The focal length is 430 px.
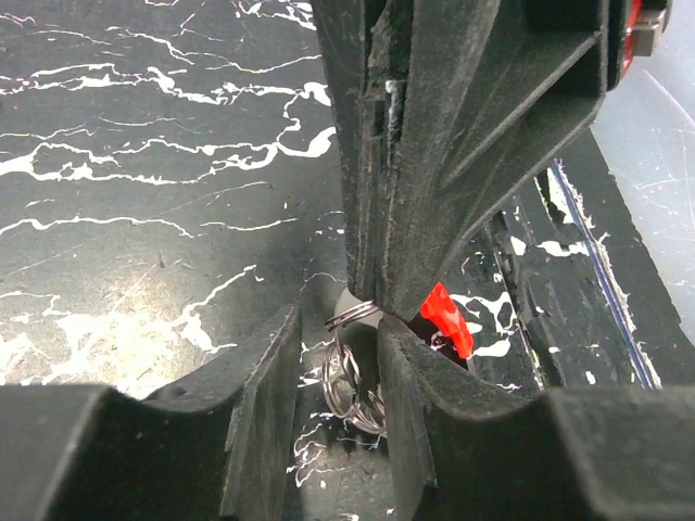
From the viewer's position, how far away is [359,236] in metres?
0.107

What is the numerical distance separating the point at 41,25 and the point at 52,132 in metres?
0.082

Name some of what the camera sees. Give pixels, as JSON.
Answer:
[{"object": "keyring", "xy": [354, 383]}]

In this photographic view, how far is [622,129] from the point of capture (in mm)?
377

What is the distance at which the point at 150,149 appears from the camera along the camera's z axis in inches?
9.63

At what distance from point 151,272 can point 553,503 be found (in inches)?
8.59

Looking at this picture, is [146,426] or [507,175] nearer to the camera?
[146,426]

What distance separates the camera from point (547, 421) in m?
0.032

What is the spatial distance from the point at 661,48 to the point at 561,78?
491 millimetres

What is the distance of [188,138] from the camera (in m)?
0.254

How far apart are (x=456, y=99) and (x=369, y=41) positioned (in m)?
0.024

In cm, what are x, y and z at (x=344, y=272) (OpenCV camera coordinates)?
(0.3, 0.5, 24.6)

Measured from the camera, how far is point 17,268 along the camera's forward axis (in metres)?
0.201

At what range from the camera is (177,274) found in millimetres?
220

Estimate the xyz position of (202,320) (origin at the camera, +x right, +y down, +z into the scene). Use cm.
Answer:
(-6.9, 2.9, 21.4)

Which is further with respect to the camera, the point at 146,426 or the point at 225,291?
the point at 225,291

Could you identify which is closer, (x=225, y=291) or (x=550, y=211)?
(x=225, y=291)

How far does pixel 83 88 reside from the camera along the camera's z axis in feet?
0.817
